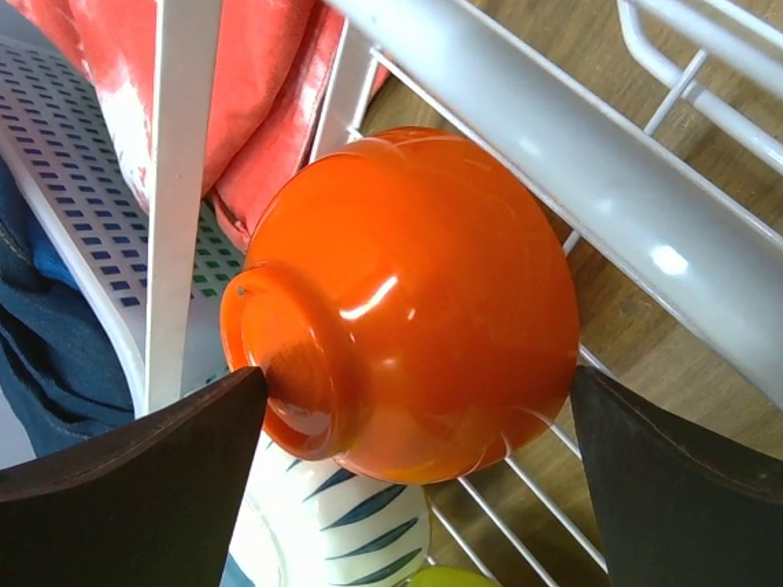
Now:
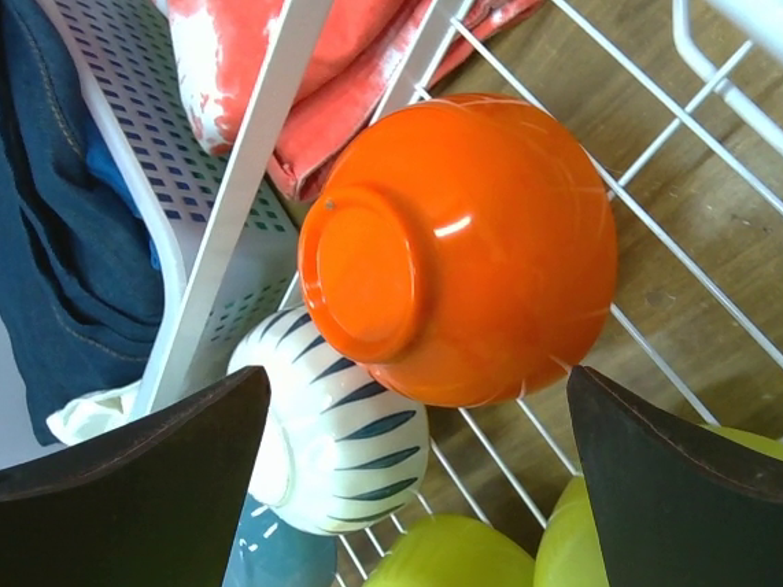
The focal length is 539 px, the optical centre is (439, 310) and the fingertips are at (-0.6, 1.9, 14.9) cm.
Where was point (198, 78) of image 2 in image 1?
[133, 153]
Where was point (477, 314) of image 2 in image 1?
[423, 382]
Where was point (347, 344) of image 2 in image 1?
[290, 440]
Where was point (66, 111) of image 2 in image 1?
[5, 219]
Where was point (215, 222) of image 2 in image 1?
[154, 306]
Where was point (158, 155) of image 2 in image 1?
[111, 241]
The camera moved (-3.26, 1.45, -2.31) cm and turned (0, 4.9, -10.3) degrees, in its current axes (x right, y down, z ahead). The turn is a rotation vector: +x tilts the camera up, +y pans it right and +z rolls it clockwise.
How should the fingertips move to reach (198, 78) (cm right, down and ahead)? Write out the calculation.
Same point in image 1: (133, 153)
Lens distortion: small
Without the rotation = (133, 153) rotated by (0, -4.9, 10.3) degrees = (105, 86)
Parallax in x = 105 - 198 = -93 px
Pixels from centre = 105 - 439 = -334 px
Depth = (focal length · move right - pixels from centre · move ahead) / parallax = (539 · (-3.26) - (-334) · (-2.31)) / (-93) = (-1757.14 - 771.54) / (-93) = -2528.68 / (-93) = 27.2 cm
Right of the camera ≈ -12.3 cm
Down from the camera ≈ -11.9 cm
From the fingertips = (right, down, depth) - fingertips = (-12.3, -11.9, 27.2) - (-0.6, 1.9, 14.9) = (-11.7, -13.8, 12.3) cm
Between the fingers? no
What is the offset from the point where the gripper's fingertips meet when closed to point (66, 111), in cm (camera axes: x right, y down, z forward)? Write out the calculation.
Same point in image 1: (5, 219)
Lens distortion: small
Without the rotation = (5, 219) rotated by (0, -4.9, 10.3) degrees = (-51, 126)
Parallax in x = -51 - 66 = -117 px
Pixels from centre = -51 - 439 = -490 px
Depth = (focal length · move right - pixels from centre · move ahead) / parallax = (539 · (-3.26) - (-490) · (-2.31)) / (-117) = (-1757.14 - 1131.9) / (-117) = -2889.04 / (-117) = 24.7 cm
Right of the camera ≈ -17.4 cm
Down from the camera ≈ -9.3 cm
From the fingertips = (right, down, depth) - fingertips = (-17.4, -9.3, 24.7) - (-0.6, 1.9, 14.9) = (-16.8, -11.2, 9.8) cm
Between the fingers? no
